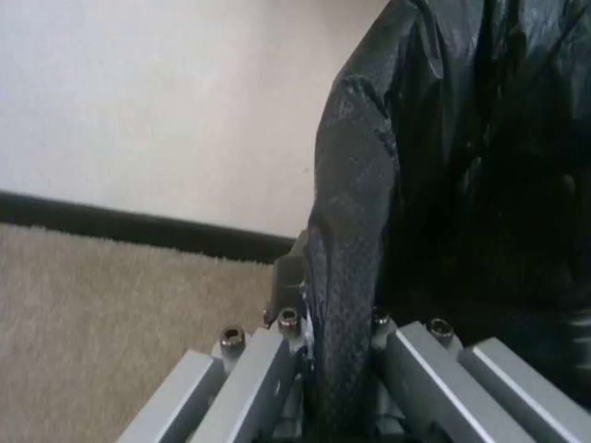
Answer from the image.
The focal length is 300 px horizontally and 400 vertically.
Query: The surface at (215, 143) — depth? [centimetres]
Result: 44.1 centimetres.
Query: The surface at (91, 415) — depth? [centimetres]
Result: 38.1 centimetres.
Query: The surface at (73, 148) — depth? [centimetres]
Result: 44.3 centimetres.
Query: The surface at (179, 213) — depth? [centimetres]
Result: 51.4 centimetres.
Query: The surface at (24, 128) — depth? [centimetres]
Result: 42.2 centimetres.
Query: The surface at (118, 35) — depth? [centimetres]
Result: 35.9 centimetres.
